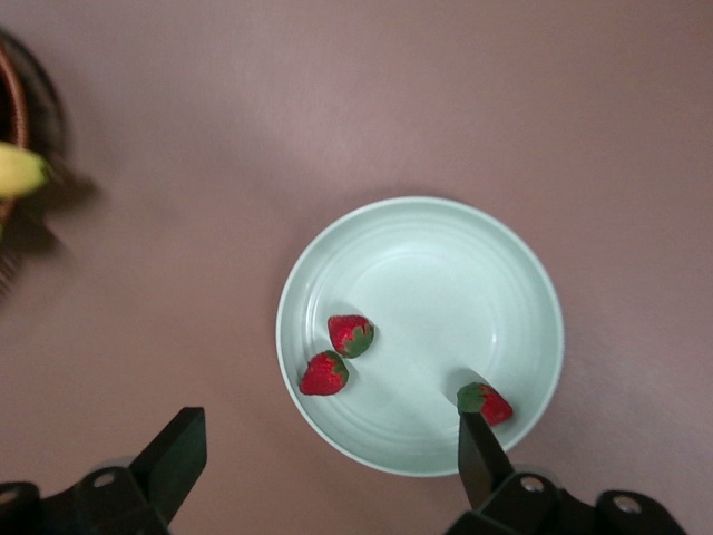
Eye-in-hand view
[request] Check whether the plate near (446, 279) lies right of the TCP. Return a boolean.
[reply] True
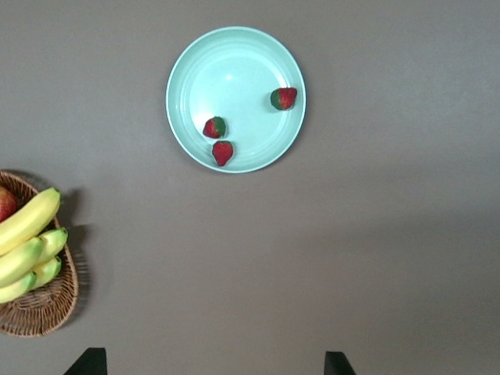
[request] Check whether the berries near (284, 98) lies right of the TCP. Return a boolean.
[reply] True
